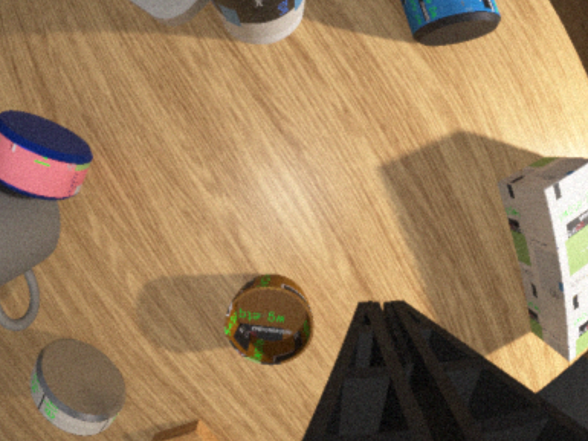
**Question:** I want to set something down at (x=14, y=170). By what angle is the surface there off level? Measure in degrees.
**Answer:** 24

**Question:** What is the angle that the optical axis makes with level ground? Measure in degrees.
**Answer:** 80

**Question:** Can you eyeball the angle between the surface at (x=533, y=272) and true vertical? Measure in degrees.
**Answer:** 0

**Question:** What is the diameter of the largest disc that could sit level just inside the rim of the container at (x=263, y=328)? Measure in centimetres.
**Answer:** 5.8

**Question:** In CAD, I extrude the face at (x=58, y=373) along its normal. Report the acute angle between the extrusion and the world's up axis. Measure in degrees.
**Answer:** 90

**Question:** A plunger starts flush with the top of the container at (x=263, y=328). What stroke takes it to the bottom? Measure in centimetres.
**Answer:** 2.9

